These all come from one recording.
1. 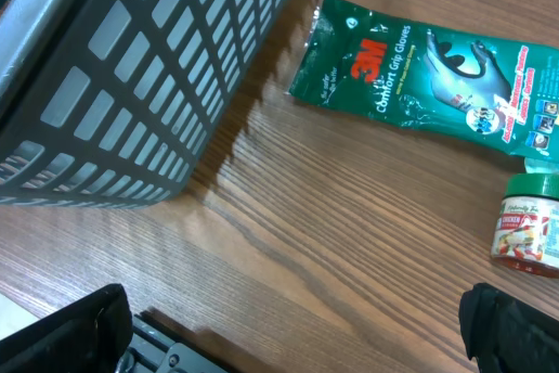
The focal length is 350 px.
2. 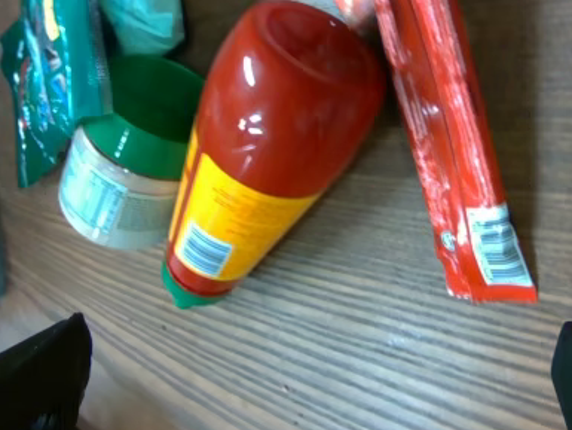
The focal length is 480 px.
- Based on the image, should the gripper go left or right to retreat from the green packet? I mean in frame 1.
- Left
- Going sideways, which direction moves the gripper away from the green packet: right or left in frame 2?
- Right
